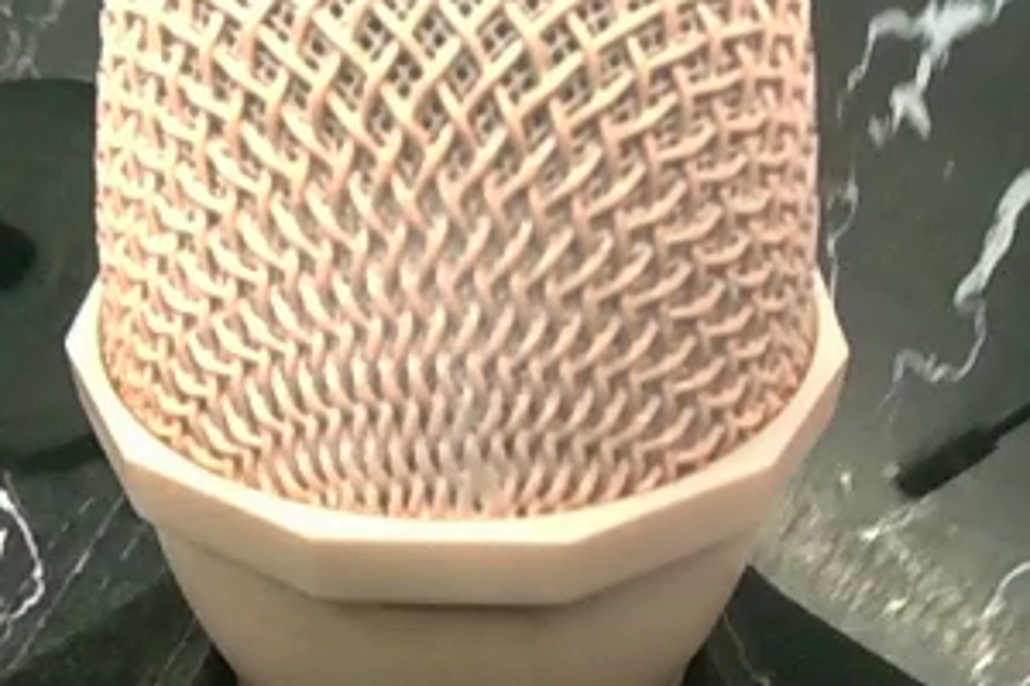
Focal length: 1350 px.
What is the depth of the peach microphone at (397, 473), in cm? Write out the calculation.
Physical size ≈ 4.0 cm
Endpoints: (118, 473), (787, 473)
Size in the image = 787 - 118 = 669 px
Distance from the camera = focal length · physical size / size in the image = 1350 · 4.0 / 669 = 8.1 cm
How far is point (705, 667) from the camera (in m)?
0.097
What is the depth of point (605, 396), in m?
0.075
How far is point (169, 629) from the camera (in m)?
0.100
